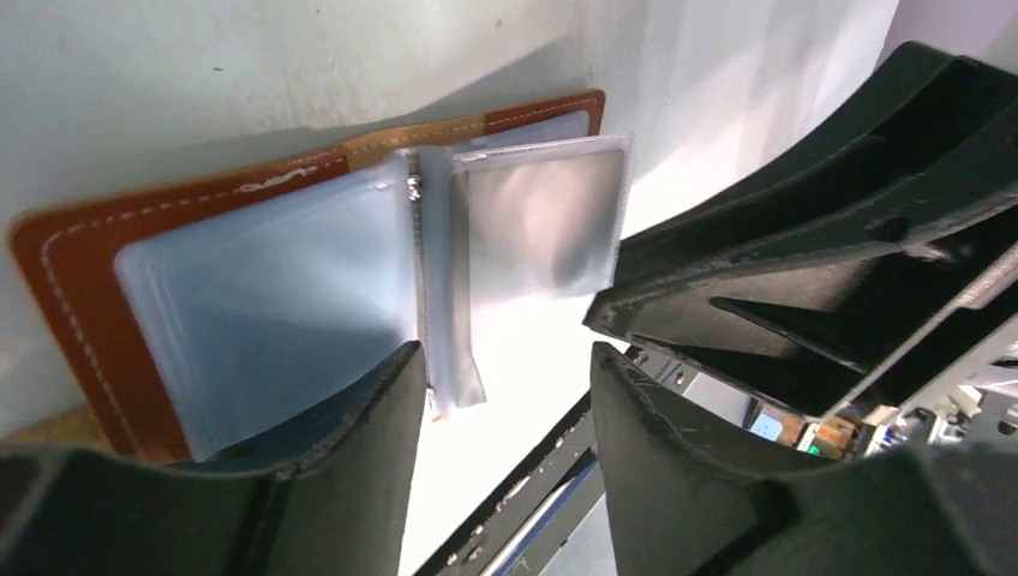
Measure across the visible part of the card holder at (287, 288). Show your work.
True size ~ 12.3 cm
Opposite edges: (159, 373), (621, 213)
Size in pixels = sqrt((621 - 159)**2 + (373 - 213)**2) = 489 px
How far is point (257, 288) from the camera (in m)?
0.108
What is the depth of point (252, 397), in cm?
11.7
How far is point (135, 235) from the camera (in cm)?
9.0
